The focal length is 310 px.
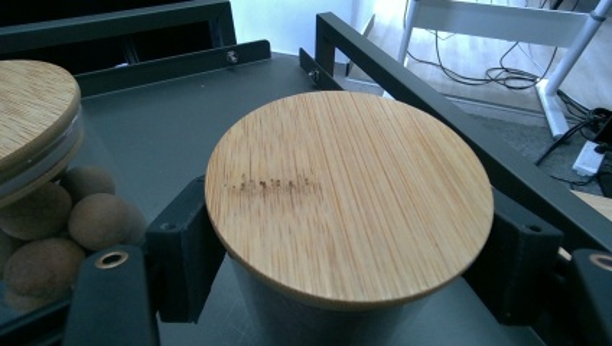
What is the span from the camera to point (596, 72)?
1707 mm

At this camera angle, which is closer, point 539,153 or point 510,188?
point 510,188

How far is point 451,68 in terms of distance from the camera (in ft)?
5.622

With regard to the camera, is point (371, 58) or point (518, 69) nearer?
point (371, 58)

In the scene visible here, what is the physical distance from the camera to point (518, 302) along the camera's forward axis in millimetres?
71

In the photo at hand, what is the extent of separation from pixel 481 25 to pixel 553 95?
500 millimetres

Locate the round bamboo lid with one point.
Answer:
(350, 196)

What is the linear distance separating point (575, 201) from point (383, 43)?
2.084 metres

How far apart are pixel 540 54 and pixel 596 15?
0.556 meters

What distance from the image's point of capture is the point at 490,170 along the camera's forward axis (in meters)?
0.117

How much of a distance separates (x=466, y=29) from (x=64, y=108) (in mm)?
1726

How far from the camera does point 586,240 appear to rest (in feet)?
0.305

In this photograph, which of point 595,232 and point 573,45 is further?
point 573,45

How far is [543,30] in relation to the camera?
52.41 inches

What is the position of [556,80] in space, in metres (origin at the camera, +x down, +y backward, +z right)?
(-0.437, -1.456, 1.171)

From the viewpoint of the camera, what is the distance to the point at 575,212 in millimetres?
97

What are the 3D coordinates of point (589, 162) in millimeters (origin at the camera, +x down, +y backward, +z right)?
(-43, -1192, 1084)

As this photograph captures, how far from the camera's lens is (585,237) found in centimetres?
9.3
